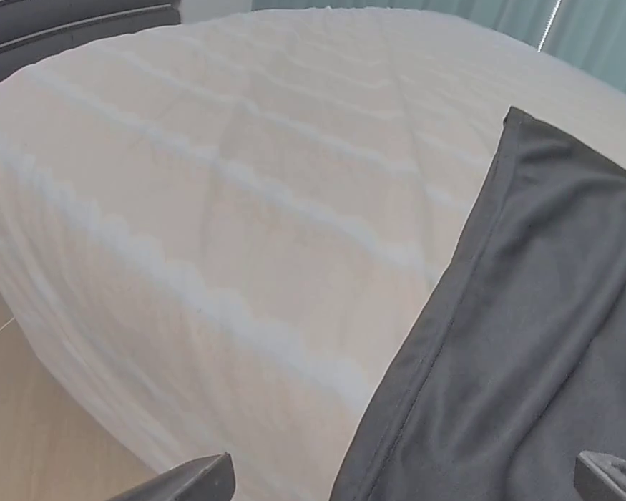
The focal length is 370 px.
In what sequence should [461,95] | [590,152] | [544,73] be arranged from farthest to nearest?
[544,73], [461,95], [590,152]

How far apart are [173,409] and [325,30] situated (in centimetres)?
56.7

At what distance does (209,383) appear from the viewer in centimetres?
16.8

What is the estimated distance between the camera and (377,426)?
13.6cm

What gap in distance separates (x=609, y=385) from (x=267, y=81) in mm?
366

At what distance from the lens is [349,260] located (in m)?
0.190

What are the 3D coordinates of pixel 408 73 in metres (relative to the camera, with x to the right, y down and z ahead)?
(0.113, -0.230, 0.447)

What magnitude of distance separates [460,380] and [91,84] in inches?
14.61

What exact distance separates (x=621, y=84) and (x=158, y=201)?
5.802ft

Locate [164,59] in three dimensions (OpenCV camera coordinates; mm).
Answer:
(-158, -194, 364)

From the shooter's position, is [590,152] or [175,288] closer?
[175,288]

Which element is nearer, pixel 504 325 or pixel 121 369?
pixel 504 325

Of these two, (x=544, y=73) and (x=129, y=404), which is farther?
(x=544, y=73)

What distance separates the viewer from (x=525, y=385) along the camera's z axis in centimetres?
13.8

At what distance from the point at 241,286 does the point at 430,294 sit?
0.092 m

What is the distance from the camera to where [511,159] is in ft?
0.941

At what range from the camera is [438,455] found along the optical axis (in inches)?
4.91

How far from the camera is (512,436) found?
0.405ft

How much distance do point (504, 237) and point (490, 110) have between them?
26.4 centimetres

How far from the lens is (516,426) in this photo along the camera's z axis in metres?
0.126

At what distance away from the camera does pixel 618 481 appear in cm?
5.5

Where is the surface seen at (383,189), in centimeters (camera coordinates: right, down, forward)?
(4.4, -4.0, 23.8)

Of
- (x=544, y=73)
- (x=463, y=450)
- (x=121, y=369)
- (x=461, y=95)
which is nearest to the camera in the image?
(x=463, y=450)
